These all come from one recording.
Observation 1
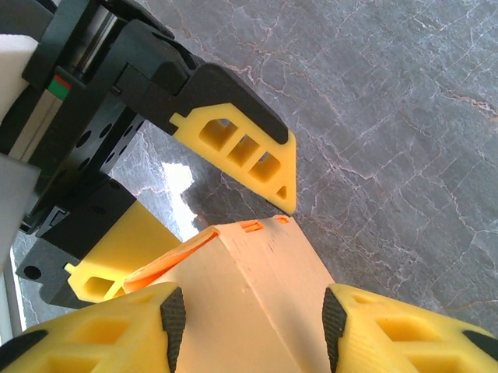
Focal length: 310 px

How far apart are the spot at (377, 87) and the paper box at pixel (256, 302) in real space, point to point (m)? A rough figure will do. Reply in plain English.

Estimated: 0.15 m.

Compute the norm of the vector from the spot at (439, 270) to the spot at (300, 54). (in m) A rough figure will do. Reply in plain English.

The distance is about 0.15 m.

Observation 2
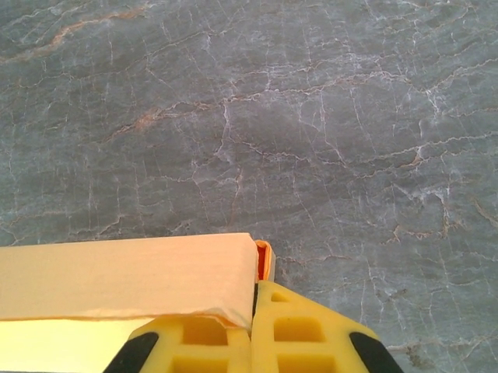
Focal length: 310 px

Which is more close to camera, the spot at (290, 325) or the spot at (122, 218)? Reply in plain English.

The spot at (290, 325) is closest.

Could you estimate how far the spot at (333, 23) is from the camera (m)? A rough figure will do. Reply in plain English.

It's about 0.23 m away.

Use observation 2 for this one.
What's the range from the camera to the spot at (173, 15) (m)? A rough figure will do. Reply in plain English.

0.25 m, roughly.

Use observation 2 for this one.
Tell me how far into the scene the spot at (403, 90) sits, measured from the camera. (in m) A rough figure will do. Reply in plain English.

Looks like 0.22 m.

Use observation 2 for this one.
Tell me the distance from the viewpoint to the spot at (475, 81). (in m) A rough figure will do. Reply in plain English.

Roughly 0.21 m.

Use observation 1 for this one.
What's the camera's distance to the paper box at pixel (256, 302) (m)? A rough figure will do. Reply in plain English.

About 0.08 m from the camera.

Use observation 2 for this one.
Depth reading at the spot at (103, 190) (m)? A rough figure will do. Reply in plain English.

I'd say 0.22 m.

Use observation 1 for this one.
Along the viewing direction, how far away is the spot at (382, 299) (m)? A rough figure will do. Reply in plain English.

Maybe 0.08 m.

